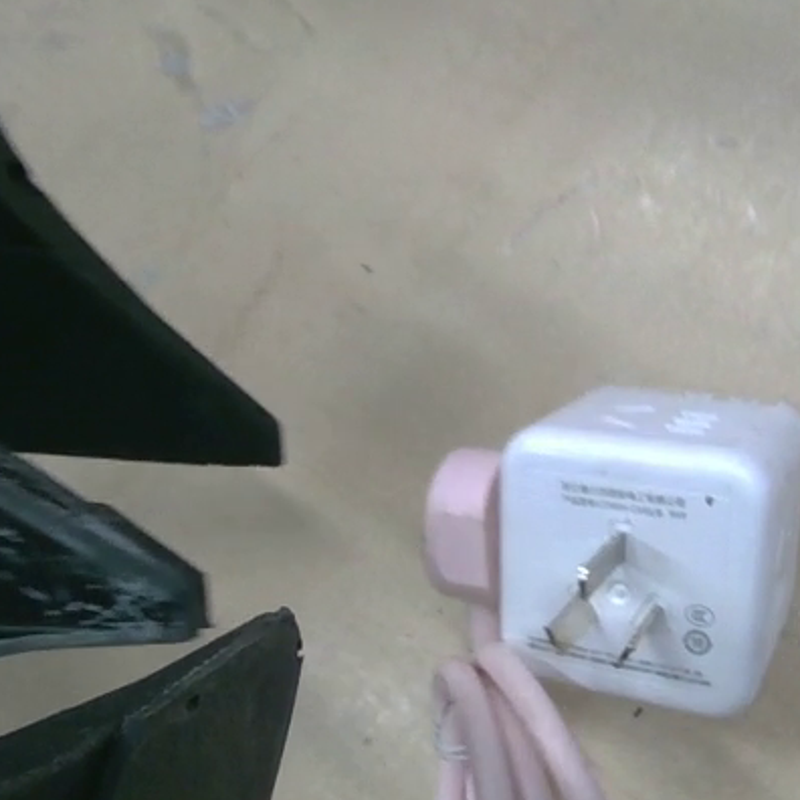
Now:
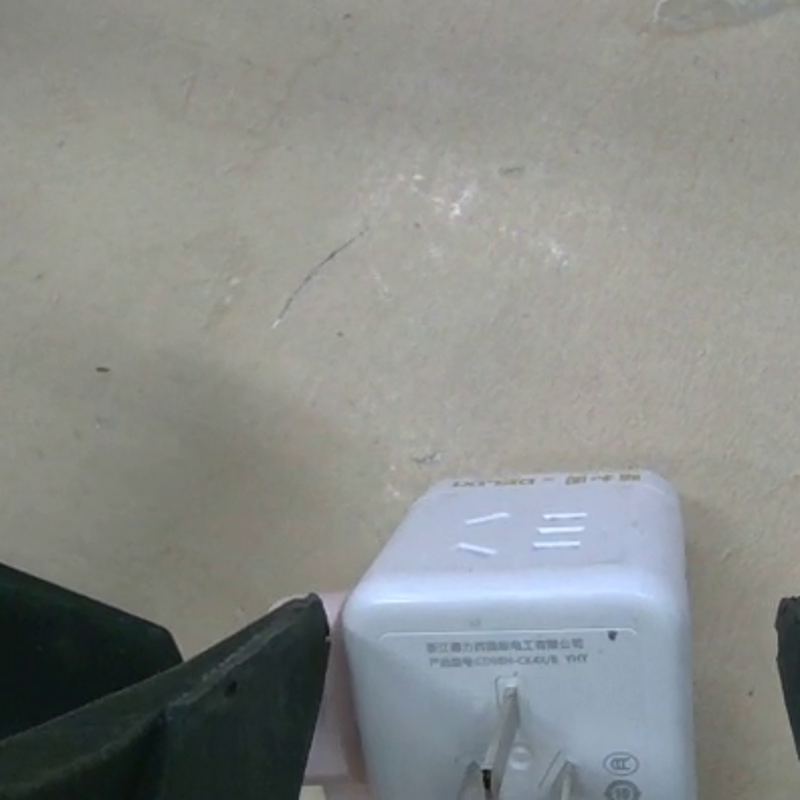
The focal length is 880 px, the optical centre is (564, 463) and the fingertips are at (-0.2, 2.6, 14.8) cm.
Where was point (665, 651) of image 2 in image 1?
[752, 524]
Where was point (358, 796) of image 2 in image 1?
[488, 609]
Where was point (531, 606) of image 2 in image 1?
[649, 465]
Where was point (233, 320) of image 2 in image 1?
[473, 242]
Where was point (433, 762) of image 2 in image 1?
[549, 583]
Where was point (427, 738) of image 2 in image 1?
[548, 561]
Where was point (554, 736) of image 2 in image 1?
[649, 579]
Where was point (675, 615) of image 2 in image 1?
[766, 496]
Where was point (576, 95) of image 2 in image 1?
[796, 82]
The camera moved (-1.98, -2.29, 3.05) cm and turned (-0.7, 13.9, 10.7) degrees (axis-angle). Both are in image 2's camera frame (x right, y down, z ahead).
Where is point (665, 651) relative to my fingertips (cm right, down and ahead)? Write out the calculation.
Match in image 1: (752, 524)
Lens distortion: small
With the camera's turn undone = (752, 524) rotated by (0.7, -13.9, -10.7) degrees = (544, 496)
Parallax in y = 496 - 651 = -155 px
Pixels from centre = 496 - 463 = 33 px
Depth = (focal length × move down - pixels from centre × move ahead) / parallax = (880 × (-2.29) - 33 × 3.05) / (-155) = (-2015.2 - 100.65) / (-155) = -2115.85 / (-155) = 13.7 cm
Right of the camera = (x - centre x) × depth / focal length = (665 - 564) × 13.7 / 880 = 1.6 cm
Down from the camera = (y - centre y) × depth / focal length = (651 - 463) × 13.7 / 880 = 2.9 cm
From the fingertips = (right, down, depth) - fingertips = (1.6, 2.9, 13.7) - (-0.2, 2.6, 14.8) = (1.8, 0.3, -1.1) cm
Is that point where the fingertips would close? yes
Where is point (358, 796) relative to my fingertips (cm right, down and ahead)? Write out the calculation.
Match in image 1: (488, 609)
Lens distortion: small
With the camera's turn undone = (488, 609) rotated by (0.7, -13.9, -10.7) degrees = (295, 637)
Parallax in y = 637 - 796 = -159 px
Pixels from centre = 637 - 463 = 174 px
Depth = (focal length × move down - pixels from centre × move ahead) / parallax = (880 × (-2.29) - 174 × 3.05) / (-159) = (-2015.2 - 530.7) / (-159) = -2545.9 / (-159) = 16.0 cm
Right of the camera = (x - centre x) × depth / focal length = (358 - 564) × 16.0 / 880 = -3.7 cm
Down from the camera = (y - centre y) × depth / focal length = (796 - 463) × 16.0 / 880 = 6.1 cm
From the fingertips = (right, down, depth) - fingertips = (-3.7, 6.1, 16.0) - (-0.2, 2.6, 14.8) = (-3.5, 3.5, 1.2) cm
Is that point where the fingertips would close? no
